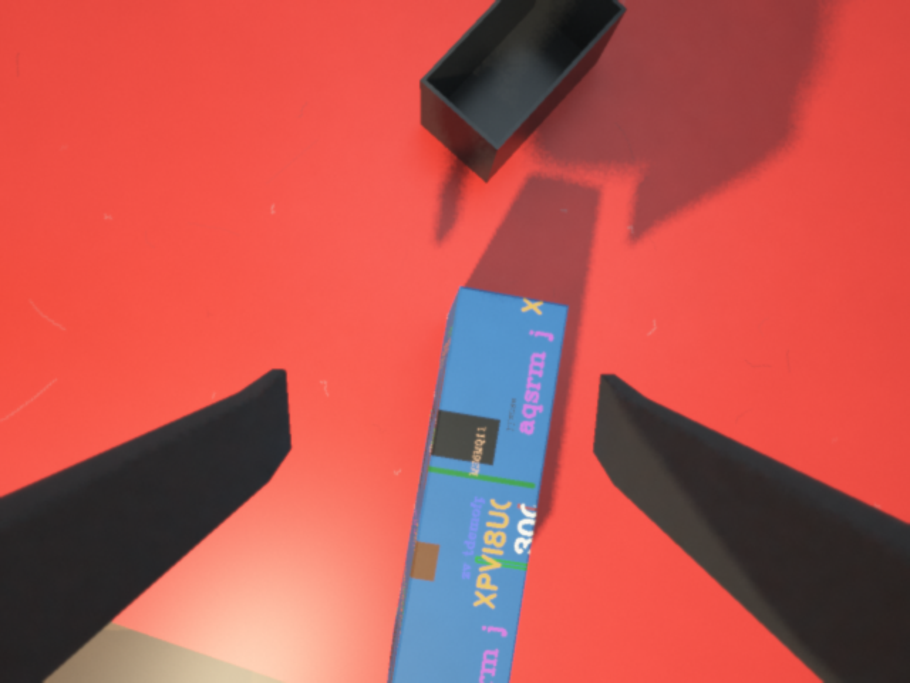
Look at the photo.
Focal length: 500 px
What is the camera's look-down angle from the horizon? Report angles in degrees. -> 85
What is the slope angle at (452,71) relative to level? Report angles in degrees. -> 90
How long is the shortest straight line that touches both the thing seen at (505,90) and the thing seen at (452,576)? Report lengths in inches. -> 2.6
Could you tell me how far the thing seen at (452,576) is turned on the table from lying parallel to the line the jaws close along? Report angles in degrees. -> 81
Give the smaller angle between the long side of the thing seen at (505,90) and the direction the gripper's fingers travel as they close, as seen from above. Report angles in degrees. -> 49
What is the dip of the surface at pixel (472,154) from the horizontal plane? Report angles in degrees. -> 90
